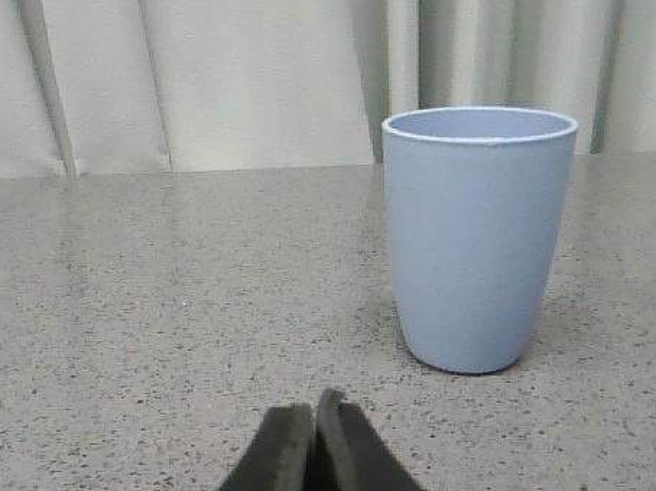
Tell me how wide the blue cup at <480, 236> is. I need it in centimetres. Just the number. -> 6.8
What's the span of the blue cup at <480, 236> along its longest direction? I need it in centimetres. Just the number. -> 12.1
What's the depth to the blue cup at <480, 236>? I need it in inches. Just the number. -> 10.7
